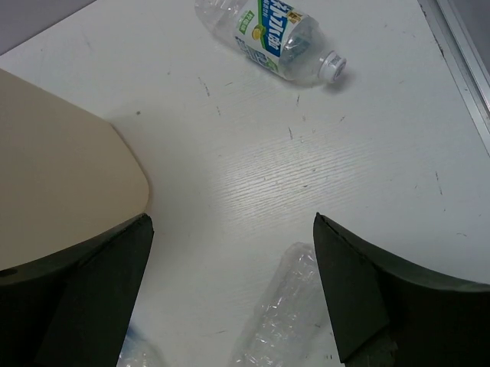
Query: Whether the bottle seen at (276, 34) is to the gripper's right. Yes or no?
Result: Yes.
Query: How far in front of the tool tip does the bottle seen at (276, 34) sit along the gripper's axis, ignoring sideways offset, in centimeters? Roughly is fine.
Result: 25 centimeters.
